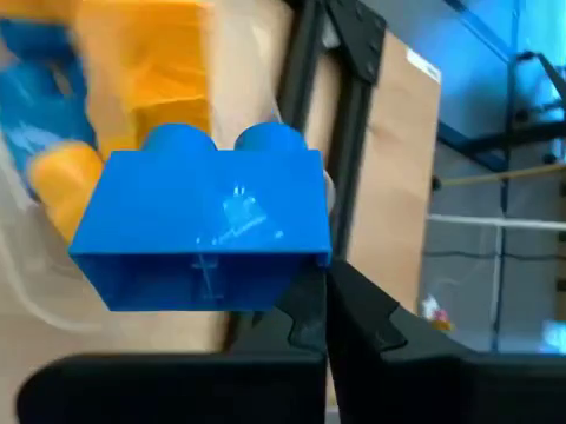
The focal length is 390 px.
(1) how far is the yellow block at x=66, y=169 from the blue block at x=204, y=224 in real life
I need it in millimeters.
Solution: 78 mm
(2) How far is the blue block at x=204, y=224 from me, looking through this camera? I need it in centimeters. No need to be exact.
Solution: 10 cm
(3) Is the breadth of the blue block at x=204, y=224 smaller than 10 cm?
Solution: Yes
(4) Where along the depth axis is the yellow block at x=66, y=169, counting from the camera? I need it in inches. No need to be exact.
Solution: 6 in
